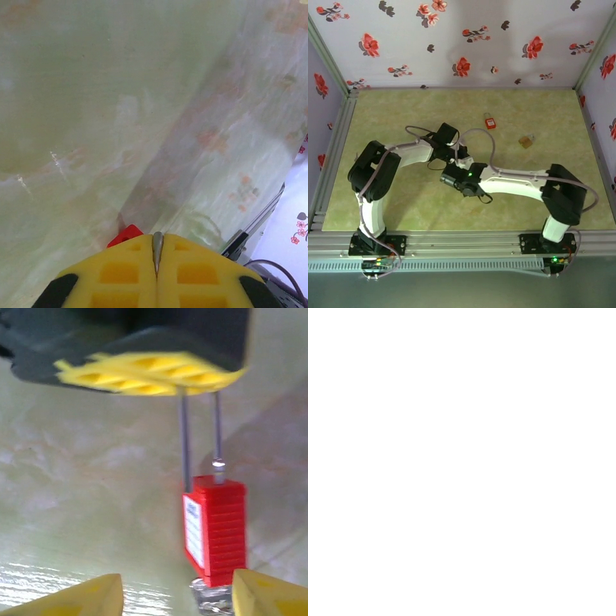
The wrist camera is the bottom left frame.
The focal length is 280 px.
The lateral move that lines the hand up with the silver key at (x=213, y=598) is 2.2cm right.
The lateral move that lines the hand up with the red padlock at (x=220, y=526) is 1.9cm right.
Measured along the approach axis, the fingertips are short of the red padlock at (x=220, y=526) by 3.0cm.
The gripper's vertical error to the silver key at (x=213, y=598), expressed in its own frame, is 5.7cm down.
The picture puts the silver key at (x=213, y=598) at a depth of 15.7cm.
